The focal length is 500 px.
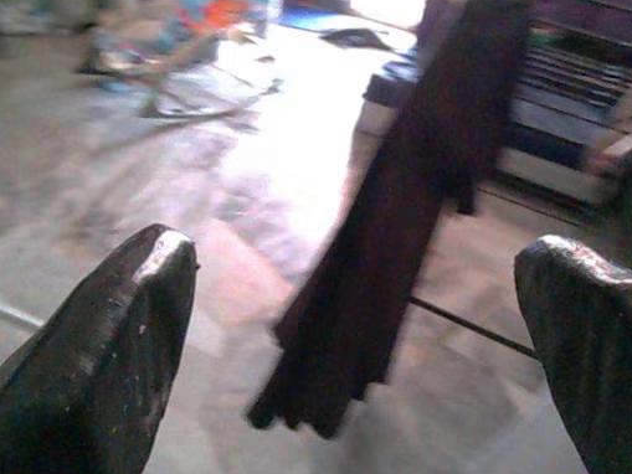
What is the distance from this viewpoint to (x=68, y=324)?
0.220ft

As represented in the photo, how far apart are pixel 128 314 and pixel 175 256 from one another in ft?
0.07

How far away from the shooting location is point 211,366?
97.2 cm

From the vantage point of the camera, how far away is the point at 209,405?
35.98 inches

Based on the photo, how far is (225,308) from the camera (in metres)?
1.09

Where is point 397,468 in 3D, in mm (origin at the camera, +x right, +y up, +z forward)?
(142, -400, 891)

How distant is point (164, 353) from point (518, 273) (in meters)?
0.07

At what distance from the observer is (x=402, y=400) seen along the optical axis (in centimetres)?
99.5

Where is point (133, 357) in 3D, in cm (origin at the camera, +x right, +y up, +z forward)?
(-2.5, -1.7, 7.1)

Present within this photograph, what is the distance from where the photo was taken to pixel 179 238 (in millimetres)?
95

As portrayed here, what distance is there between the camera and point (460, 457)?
3.036ft

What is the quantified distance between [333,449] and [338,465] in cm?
2.8

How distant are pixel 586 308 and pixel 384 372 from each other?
707 millimetres

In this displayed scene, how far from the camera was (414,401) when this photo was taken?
3.274 feet

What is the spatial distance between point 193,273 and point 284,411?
25.71 inches

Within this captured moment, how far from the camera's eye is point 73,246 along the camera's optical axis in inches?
45.15

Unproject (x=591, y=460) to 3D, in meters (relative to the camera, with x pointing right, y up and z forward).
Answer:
(0.043, -0.035, 0.080)
